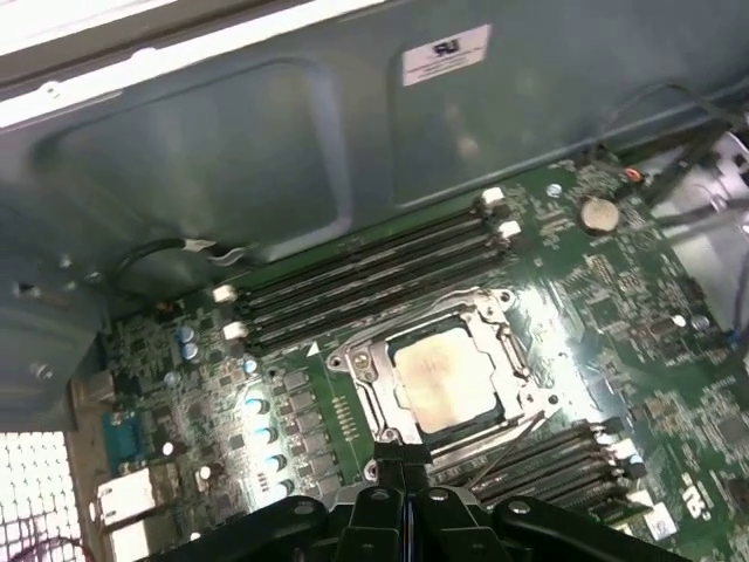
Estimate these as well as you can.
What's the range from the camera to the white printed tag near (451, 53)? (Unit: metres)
0.156
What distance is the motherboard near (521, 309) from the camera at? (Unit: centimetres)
24.4
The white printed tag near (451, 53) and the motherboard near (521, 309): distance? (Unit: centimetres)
13.7
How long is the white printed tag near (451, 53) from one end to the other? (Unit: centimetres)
3.1
